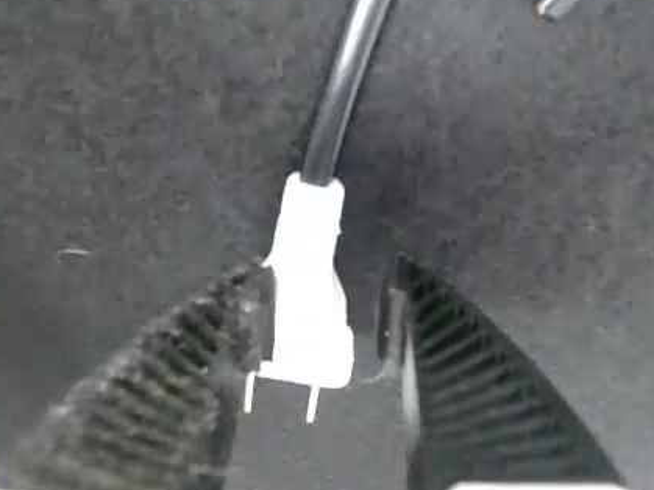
What is the Euclidean distance between the white two-prong plug near x=305, y=312 and the surface at x=314, y=470? 66 mm.
What's the depth to the surface at x=177, y=55? 102 mm.
Is the gap between the camera and the surface at x=631, y=159 smaller than 70 mm? Return a boolean. False
Estimate how far from the lens the white two-prong plug near x=305, y=312 is. 122 mm.
Give the depth of the surface at x=314, y=470 relative to the camera. 173 mm.
Does the surface at x=430, y=206 appear closer to the camera than the surface at x=61, y=2 in this picture? Return a boolean. False
Find the depth of the surface at x=458, y=266. 130 mm.
